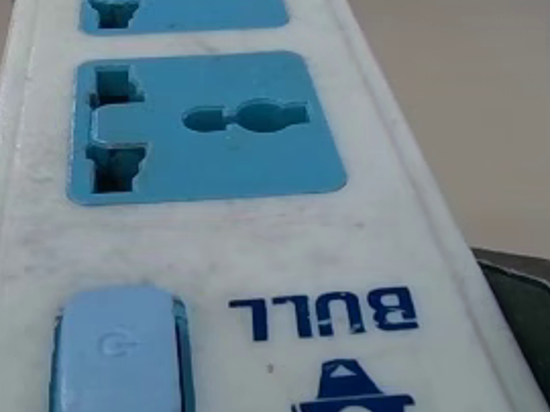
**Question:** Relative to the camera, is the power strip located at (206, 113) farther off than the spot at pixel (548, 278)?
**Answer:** yes

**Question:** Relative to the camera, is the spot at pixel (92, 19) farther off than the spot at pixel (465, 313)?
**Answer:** yes

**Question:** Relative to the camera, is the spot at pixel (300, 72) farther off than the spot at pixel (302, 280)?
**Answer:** yes

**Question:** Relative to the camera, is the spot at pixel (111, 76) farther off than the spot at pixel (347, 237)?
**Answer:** yes

